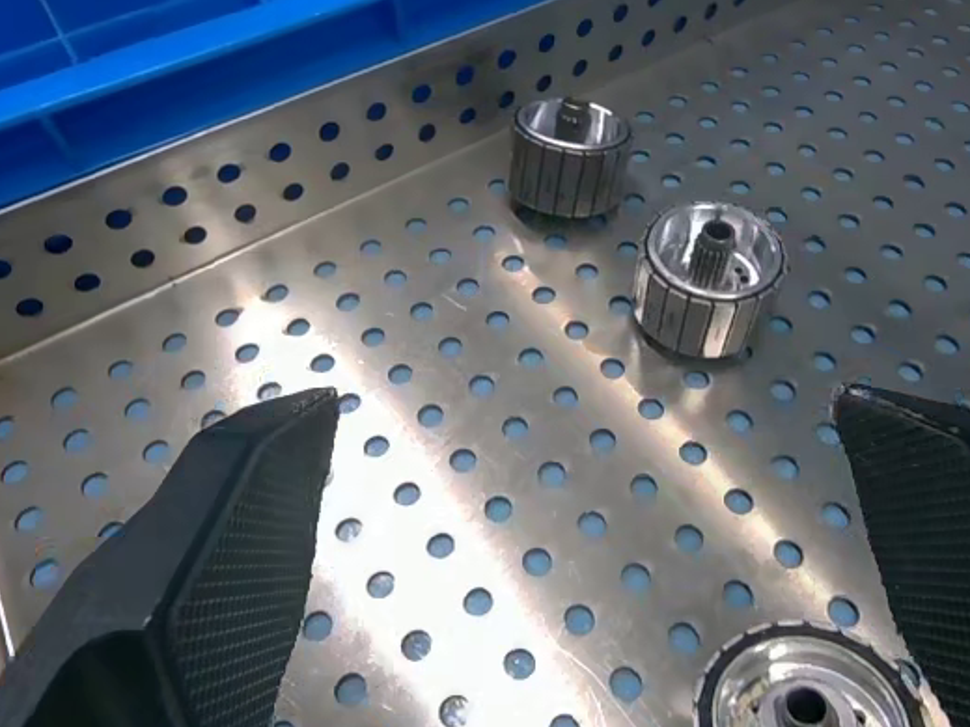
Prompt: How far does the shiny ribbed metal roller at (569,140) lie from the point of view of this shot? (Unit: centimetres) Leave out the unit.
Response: 24.2

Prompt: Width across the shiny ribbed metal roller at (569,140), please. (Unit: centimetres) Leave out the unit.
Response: 3.6

